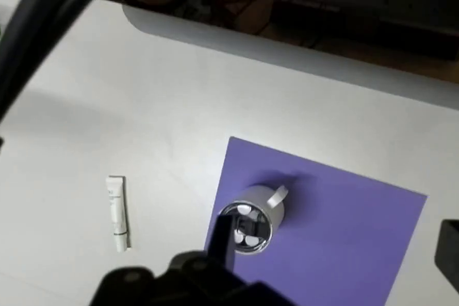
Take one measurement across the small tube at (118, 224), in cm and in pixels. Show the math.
True size ≈ 14.2 cm
Edge pixels: (115, 176), (120, 252)
Size in the image = √((120 - 115)² + (252 - 176)²) = 76 px
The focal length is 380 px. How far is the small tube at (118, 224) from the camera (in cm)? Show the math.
Distance from the camera = focal length · true size / size in the image = 380 · 14.2 / 76 = 71.0 cm
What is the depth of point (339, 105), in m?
0.576
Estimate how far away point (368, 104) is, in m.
0.566
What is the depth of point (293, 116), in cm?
59.6
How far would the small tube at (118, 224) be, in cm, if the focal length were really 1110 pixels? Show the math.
Distance from the camera = focal length · true size / size in the image = 1110 · 14.2 / 76 = 207.4 cm
